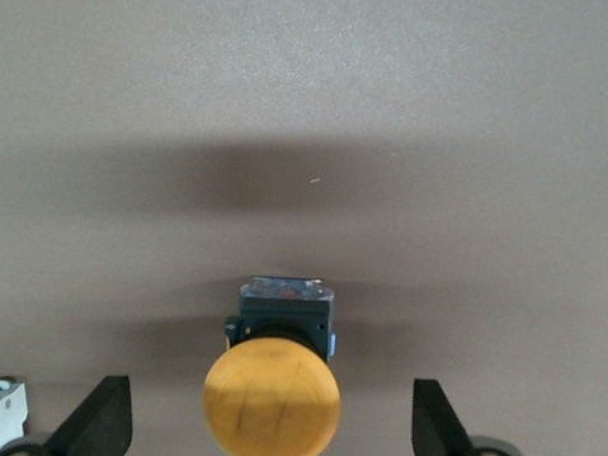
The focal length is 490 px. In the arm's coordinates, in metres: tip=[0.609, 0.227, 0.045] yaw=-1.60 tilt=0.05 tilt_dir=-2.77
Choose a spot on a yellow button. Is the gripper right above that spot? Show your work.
Yellow button: pixel (270, 390)
Going straight down, the gripper lands at: (276, 393)
Offset right in the picture ~ 0.000 m
Offset up in the picture ~ 0.017 m
Picture right, in the arm's axes = (cos(yaw), sin(yaw)) = (cos(-1.60), sin(-1.60)) = (-0.029, -1.000)
Picture up, in the arm's axes = (-sin(yaw), cos(yaw)) = (1.000, -0.029)
Move = offset right * picture right + offset up * picture up = 0.000 * (-0.029, -1.000) + 0.017 * (1.000, -0.029) = (0.017, 0.000) m
Goal = tip + move = (0.609, 0.227) + (0.017, 0.000) = (0.626, 0.227) m
Length of the move = sqrt(0.017**2 + 0.000**2) = 0.017 m
Lined up (within 0.02 m)? 0.017 < 0.02, so yes
